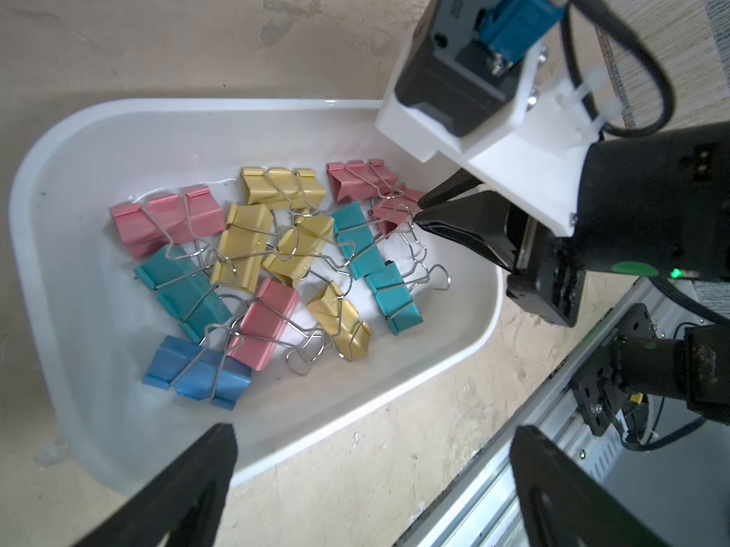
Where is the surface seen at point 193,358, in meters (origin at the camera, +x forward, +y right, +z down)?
(0.172, -0.093, 0.043)

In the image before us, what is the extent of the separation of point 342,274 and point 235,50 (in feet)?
0.535

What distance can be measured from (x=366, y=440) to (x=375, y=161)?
0.203 m

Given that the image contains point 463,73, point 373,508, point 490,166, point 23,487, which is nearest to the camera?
point 463,73

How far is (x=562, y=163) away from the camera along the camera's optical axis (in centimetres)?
10.8

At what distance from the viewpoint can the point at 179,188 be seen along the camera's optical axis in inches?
7.47

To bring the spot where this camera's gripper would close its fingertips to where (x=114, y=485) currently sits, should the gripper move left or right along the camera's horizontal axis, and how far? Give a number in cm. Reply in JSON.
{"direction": "left", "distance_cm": 9.4}

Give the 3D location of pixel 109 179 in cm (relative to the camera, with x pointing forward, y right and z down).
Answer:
(15.9, -12.8, -4.4)

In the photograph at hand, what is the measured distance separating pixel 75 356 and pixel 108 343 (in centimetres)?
3.1

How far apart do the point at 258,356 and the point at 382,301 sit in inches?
3.78

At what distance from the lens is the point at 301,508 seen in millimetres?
208

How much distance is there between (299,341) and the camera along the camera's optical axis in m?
0.212

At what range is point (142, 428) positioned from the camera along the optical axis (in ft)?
0.496

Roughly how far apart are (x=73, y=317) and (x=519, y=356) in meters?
0.341

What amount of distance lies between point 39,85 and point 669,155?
297 mm

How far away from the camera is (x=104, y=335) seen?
5.89 inches

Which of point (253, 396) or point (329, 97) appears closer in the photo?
point (253, 396)

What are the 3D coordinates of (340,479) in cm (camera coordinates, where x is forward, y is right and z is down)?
(22.1, -1.7, 13.7)

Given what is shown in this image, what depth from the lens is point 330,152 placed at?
216 mm

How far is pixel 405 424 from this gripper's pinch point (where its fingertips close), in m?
0.168

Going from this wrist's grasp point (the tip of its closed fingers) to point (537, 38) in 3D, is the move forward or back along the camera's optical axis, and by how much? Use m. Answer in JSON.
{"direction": "back", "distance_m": 0.027}

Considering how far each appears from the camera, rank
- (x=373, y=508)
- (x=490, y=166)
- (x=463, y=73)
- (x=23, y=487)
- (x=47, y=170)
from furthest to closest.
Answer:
(x=373, y=508) → (x=23, y=487) → (x=47, y=170) → (x=490, y=166) → (x=463, y=73)

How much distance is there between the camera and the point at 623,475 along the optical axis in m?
0.360

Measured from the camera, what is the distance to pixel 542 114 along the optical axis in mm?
96

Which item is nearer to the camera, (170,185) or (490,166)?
(490,166)

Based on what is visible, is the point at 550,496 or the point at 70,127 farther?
the point at 70,127

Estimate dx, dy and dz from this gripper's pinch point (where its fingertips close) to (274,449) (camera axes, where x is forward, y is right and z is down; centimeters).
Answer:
(4.9, -4.6, 2.8)
